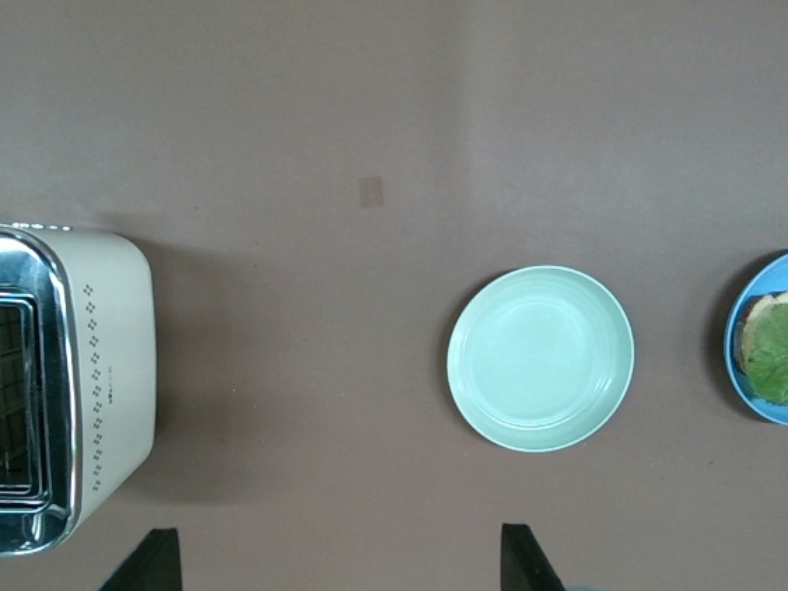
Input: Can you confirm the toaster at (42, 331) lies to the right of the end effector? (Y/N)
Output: N
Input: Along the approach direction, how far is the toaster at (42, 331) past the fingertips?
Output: 22 centimeters
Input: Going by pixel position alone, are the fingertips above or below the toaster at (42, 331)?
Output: below
